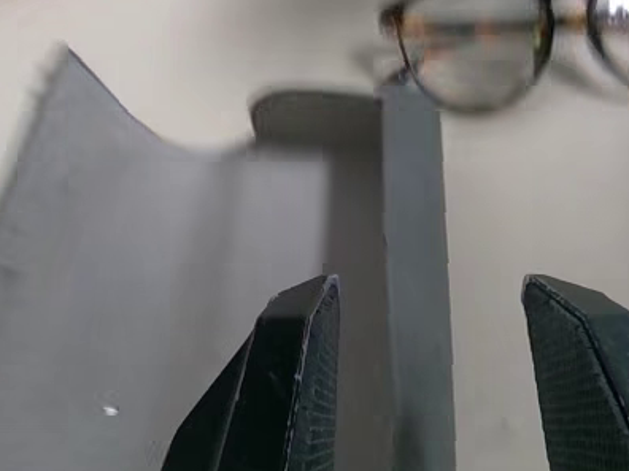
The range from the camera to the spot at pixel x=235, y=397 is 6.9 centimetres.
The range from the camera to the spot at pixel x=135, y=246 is 18.3 centimetres.
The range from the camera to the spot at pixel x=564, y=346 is 7.6 centimetres.
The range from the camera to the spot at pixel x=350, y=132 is 19.4 centimetres.
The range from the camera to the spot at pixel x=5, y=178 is 19.7 centimetres.
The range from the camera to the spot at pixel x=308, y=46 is 22.8 centimetres.
